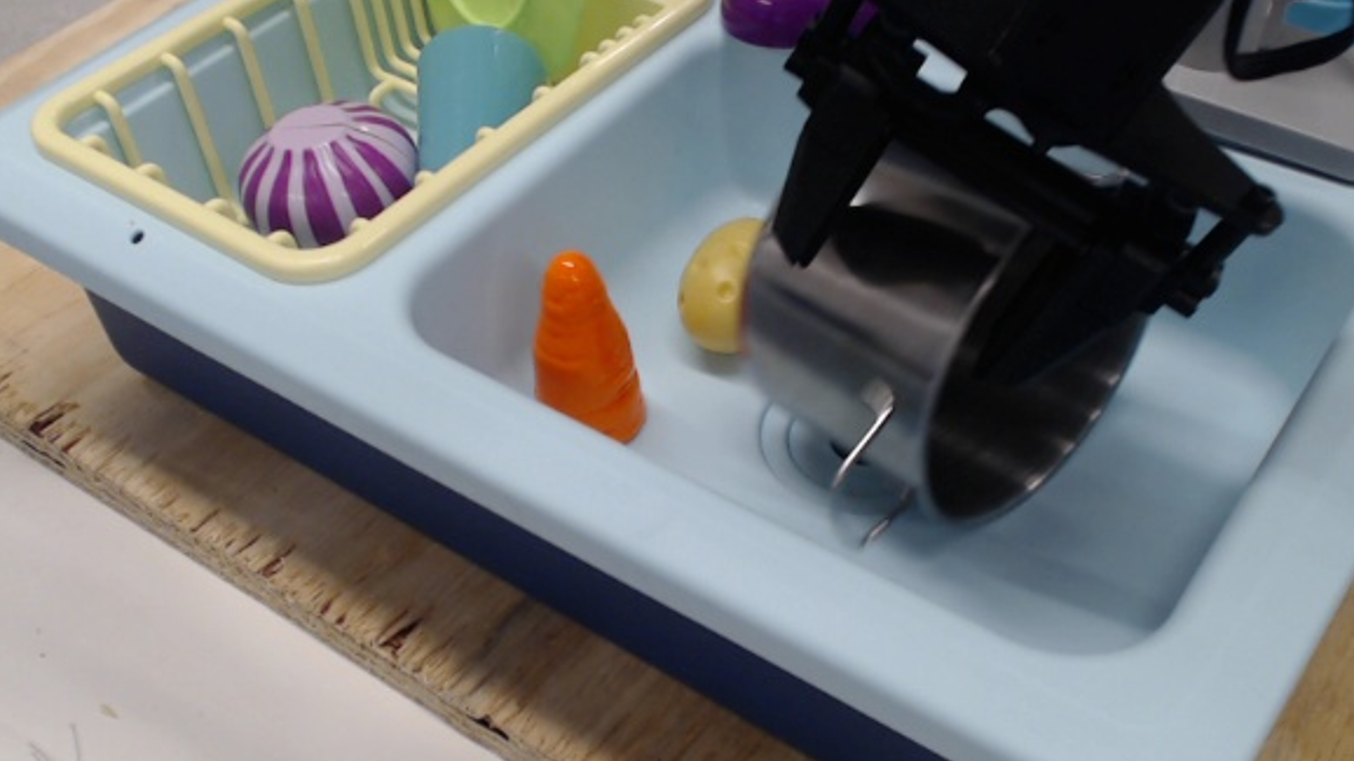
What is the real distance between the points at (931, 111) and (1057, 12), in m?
0.04
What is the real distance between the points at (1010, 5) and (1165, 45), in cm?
4.4
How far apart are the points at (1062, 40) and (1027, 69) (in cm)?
0.9
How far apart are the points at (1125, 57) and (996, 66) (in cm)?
2.5
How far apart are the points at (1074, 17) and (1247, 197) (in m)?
0.05
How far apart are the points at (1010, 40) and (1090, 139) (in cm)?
2.5
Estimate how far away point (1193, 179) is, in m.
0.28
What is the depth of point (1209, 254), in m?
0.29
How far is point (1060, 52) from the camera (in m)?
0.27
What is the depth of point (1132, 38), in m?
0.26
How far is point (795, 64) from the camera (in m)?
0.30
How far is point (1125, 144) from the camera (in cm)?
27.9
